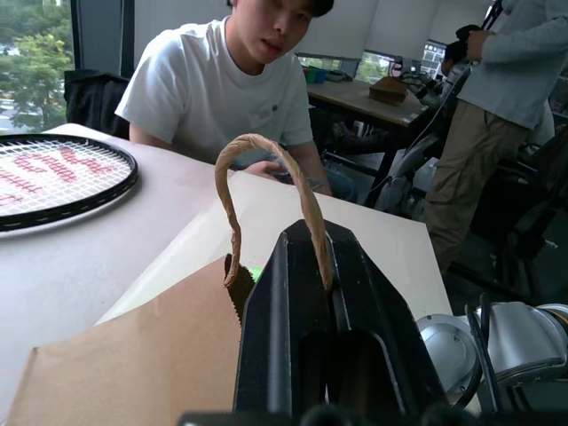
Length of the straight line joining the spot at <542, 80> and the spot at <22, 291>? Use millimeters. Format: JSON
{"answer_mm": 1427}

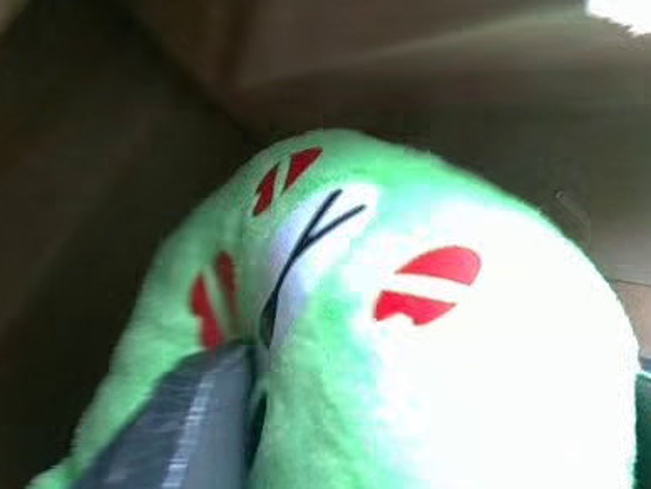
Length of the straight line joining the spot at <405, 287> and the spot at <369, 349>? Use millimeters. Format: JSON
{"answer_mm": 10}

